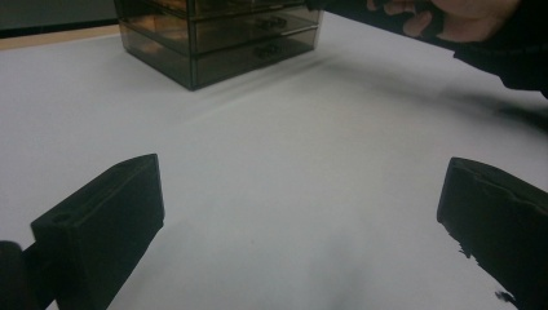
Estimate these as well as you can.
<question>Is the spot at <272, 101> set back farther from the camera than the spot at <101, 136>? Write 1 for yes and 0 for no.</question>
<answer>1</answer>
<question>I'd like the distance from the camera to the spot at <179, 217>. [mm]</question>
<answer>approximately 169 millimeters</answer>
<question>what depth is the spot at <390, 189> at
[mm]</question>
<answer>approximately 214 millimeters</answer>
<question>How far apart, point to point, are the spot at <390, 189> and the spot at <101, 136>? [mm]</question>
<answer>approximately 228 millimeters</answer>
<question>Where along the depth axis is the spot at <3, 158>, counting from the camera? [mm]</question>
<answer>approximately 188 millimeters</answer>
